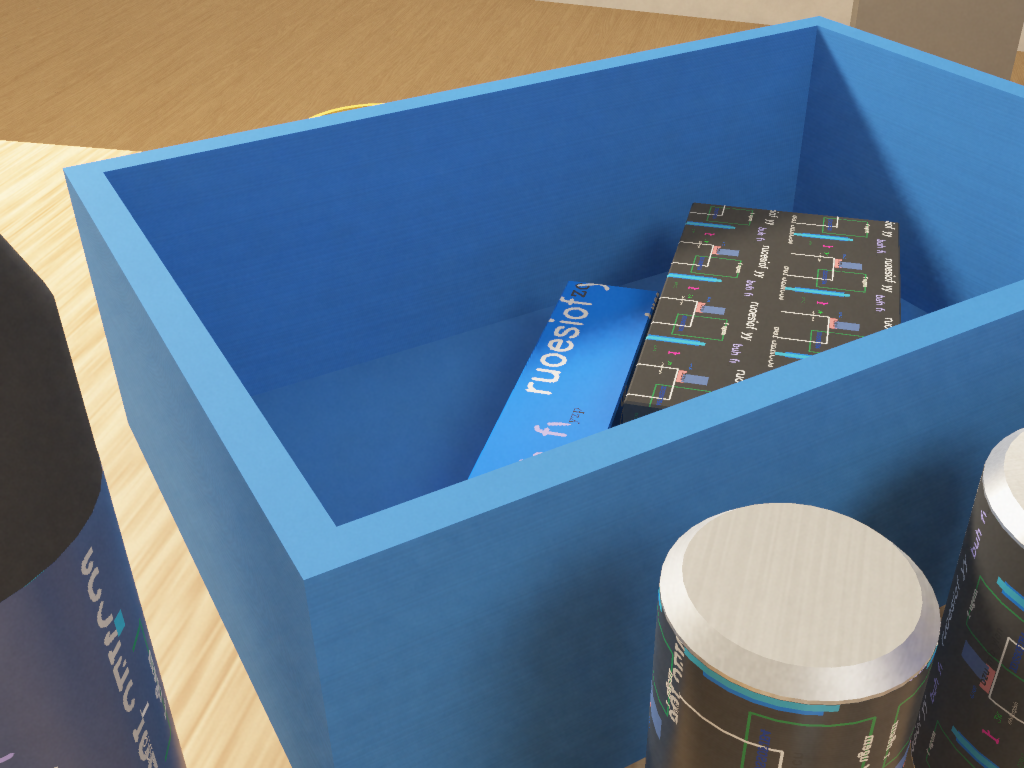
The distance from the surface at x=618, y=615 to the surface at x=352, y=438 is 20 centimetres.
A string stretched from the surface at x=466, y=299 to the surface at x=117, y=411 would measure 17 centimetres.
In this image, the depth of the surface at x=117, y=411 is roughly 50 centimetres.
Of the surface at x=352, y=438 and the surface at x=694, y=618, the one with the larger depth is the surface at x=352, y=438.
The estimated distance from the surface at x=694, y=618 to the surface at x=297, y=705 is 13 centimetres.
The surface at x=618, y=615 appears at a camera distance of 30 centimetres.
